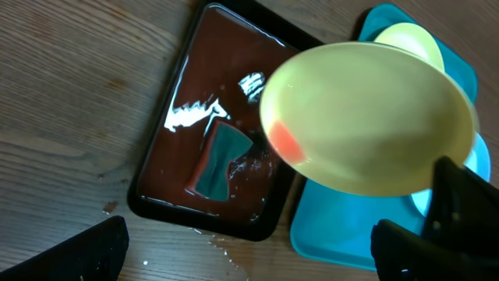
**Question:** How far does the TCP still need to travel forward to reach the level of the black tray at pixel <156, 148>?
[A] 34.6 cm
[B] 61.1 cm
[C] 108.0 cm
[D] 19.6 cm
**Answer:** D

**Question:** How far does the TCP still need to travel forward to reach the level of the teal sponge at pixel <220, 159>?
[A] 21.5 cm
[B] 42.6 cm
**Answer:** A

**Question:** To get my fingers lined up with the black tray at pixel <156, 148>, which way and how far do I move sideways?
[A] right: 11.2 cm
[B] left: 11.2 cm
**Answer:** B

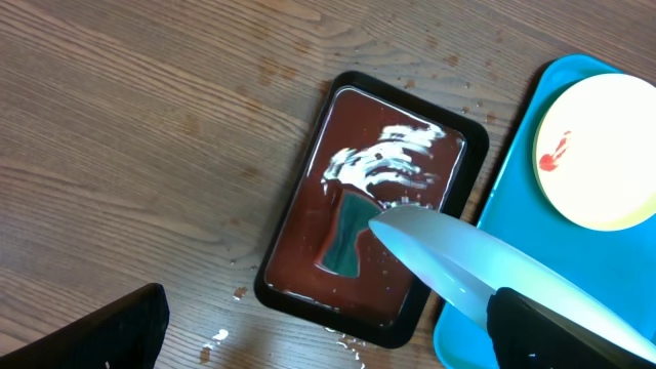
**Question:** How far does the TCP still need to travel forward to reach the level of the teal-green sponge at pixel <350, 236>?
[A] 25.8 cm
[B] 15.8 cm
[C] 42.1 cm
**Answer:** A

**Question:** How far does the TCP still need to travel forward to reach the level of the black tray at pixel <297, 205>?
[A] 102.4 cm
[B] 26.8 cm
[C] 52.4 cm
**Answer:** B

**Question:** To get my fingers lined up with the teal-green sponge at pixel <350, 236>, which way and how far do I move sideways?
[A] right: 2.4 cm
[B] left: 2.4 cm
**Answer:** A

